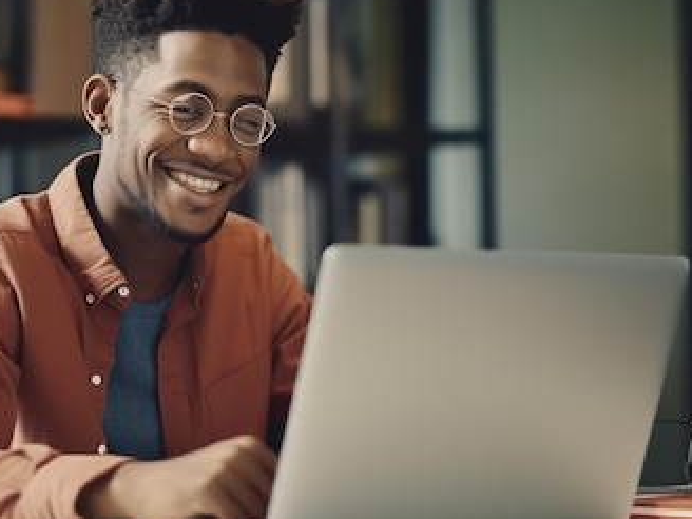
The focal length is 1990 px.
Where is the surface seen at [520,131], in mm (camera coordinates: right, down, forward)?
(473, -347, 5404)

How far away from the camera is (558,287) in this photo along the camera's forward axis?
1.59 meters

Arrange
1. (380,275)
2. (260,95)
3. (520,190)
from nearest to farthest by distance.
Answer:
1. (380,275)
2. (260,95)
3. (520,190)

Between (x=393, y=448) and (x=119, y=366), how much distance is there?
2.40 feet

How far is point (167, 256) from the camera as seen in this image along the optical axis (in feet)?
7.37

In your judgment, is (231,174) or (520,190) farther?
(520,190)

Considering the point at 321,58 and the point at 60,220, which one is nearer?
the point at 60,220

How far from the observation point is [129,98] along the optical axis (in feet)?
7.20

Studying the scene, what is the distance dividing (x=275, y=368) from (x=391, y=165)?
2.75 metres

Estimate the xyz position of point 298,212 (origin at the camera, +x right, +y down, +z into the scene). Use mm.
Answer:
(-116, -116, 4859)

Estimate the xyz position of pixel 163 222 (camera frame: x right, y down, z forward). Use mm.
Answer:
(-199, -40, 2175)

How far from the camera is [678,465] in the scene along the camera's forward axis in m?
5.35

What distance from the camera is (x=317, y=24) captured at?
4.90m

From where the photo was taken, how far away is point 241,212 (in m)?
4.80

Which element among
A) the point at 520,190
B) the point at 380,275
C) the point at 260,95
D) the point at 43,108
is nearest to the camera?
the point at 380,275

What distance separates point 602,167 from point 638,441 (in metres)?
3.82

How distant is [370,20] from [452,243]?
645mm

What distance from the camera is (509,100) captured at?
5.40 meters

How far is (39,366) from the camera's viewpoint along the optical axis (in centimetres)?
208

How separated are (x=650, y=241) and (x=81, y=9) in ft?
6.11

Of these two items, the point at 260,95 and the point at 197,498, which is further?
the point at 260,95

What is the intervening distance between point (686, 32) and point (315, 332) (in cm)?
421

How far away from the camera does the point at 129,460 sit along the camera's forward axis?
161 cm
